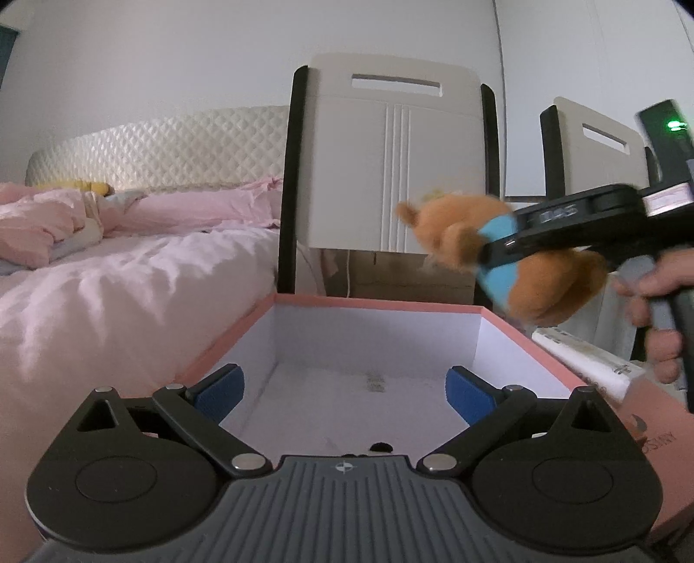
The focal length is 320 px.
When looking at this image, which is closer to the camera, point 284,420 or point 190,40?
point 284,420

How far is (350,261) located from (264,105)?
0.755 metres

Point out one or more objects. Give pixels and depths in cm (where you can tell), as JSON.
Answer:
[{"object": "bear", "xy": [512, 268]}, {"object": "pink mat", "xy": [651, 416]}, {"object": "white tissue pack", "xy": [586, 360], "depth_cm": 23.9}]

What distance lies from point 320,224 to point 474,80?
0.372 m

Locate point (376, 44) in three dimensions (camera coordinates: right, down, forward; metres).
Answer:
(0.147, -1.110, 1.143)

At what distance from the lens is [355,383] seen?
434mm

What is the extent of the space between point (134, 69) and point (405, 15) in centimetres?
139.2

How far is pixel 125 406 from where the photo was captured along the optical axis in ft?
0.246

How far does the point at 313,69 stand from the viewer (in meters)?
0.444

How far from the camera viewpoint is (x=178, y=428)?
7.1cm

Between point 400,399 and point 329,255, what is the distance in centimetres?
81.0

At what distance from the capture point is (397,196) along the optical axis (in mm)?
471

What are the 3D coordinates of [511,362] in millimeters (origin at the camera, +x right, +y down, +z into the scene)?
(193, 83, 334)

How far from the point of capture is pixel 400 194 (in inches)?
18.48

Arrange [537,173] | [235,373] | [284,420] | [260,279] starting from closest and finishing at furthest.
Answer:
1. [235,373]
2. [284,420]
3. [260,279]
4. [537,173]

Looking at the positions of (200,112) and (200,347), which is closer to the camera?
(200,347)

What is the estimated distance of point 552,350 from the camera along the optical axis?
0.911 feet

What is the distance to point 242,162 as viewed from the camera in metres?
1.160
